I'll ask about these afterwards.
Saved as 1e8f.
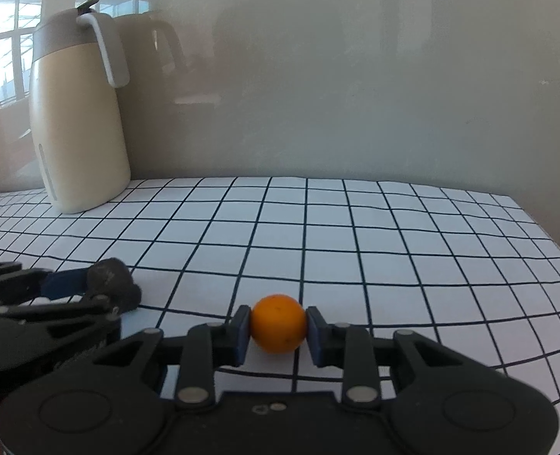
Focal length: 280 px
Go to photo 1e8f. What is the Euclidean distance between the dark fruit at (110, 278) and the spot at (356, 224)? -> The distance separating the dark fruit at (110, 278) and the spot at (356, 224) is roughly 8.7 inches.
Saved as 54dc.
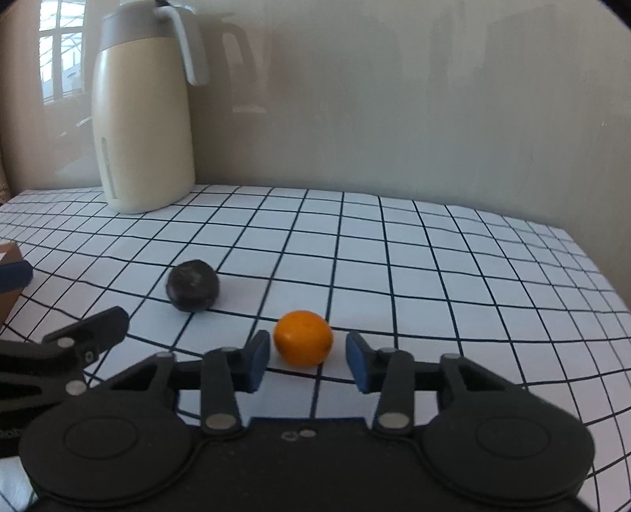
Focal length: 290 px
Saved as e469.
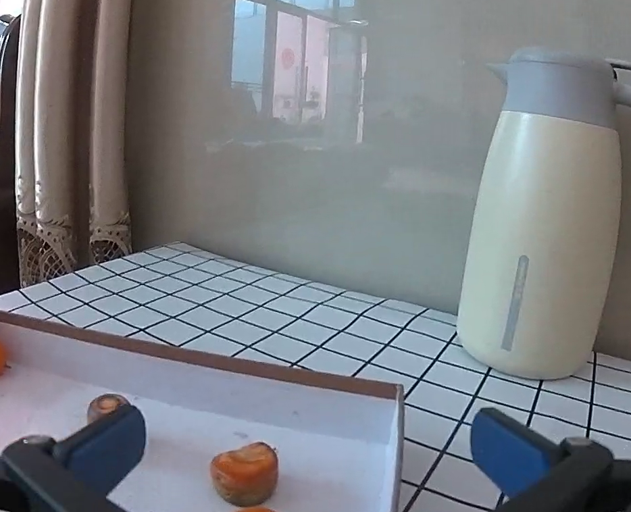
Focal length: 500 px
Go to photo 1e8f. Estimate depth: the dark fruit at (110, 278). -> From the lens, the dark fruit at (110, 278) is about 6.7 inches away.
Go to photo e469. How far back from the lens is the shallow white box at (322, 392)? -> The camera sees the shallow white box at (322, 392) at a depth of 11.8 inches.
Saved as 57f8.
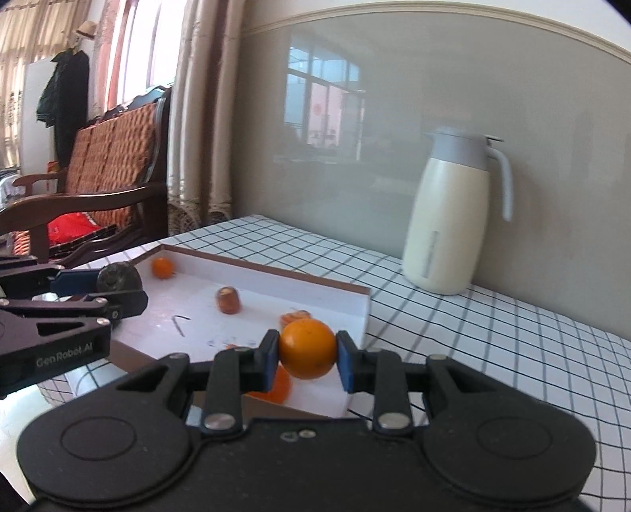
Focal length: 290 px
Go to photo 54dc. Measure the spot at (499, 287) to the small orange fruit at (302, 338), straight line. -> The distance of the spot at (499, 287) from the small orange fruit at (302, 338) is about 7.6 inches.
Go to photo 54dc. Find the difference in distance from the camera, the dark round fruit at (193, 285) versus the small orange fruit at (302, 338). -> The offset in depth of the dark round fruit at (193, 285) relative to the small orange fruit at (302, 338) is 1.6 inches.
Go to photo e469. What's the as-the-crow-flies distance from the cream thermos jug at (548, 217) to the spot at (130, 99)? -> The Euclidean distance from the cream thermos jug at (548, 217) to the spot at (130, 99) measures 25.4 inches.
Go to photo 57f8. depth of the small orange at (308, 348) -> The small orange at (308, 348) lies at roughly 5.0 inches from the camera.
